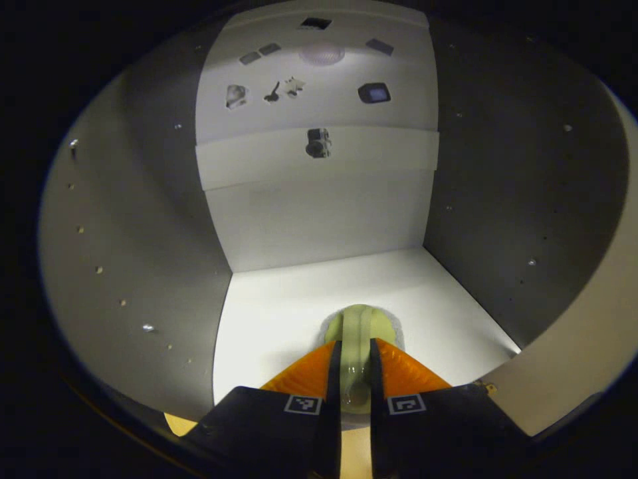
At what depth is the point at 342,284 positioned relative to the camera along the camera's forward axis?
11.80 inches

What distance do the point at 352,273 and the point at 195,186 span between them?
0.903 feet

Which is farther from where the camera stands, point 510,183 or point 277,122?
point 277,122

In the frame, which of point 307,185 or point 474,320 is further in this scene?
point 307,185

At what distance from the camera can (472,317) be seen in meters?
0.201

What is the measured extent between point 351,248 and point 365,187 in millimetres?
118

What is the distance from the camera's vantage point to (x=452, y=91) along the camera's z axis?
7.36 inches

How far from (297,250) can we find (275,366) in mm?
206

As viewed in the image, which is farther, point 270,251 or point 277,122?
point 270,251

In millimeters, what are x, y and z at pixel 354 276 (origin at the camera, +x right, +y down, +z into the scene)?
(53, 63, 312)

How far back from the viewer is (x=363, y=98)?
0.780 ft

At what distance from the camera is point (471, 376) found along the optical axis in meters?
0.130

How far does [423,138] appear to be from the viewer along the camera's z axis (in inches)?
10.50

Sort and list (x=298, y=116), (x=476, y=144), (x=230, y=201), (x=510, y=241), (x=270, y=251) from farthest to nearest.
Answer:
1. (x=270, y=251)
2. (x=230, y=201)
3. (x=298, y=116)
4. (x=476, y=144)
5. (x=510, y=241)

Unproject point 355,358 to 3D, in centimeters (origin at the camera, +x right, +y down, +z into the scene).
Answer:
(1.9, 8.3, 11.0)

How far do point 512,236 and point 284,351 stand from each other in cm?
29.2

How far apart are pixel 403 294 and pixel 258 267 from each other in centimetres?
23.7

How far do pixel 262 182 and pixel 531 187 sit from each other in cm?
32.7

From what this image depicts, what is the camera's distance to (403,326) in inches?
8.44

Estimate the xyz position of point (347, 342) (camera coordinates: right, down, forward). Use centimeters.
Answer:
(1.7, 7.8, 12.6)

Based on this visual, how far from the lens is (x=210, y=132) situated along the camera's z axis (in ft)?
0.772

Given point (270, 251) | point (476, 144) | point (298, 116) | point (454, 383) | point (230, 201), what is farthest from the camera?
point (270, 251)

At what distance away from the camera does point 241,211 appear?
29.8 centimetres
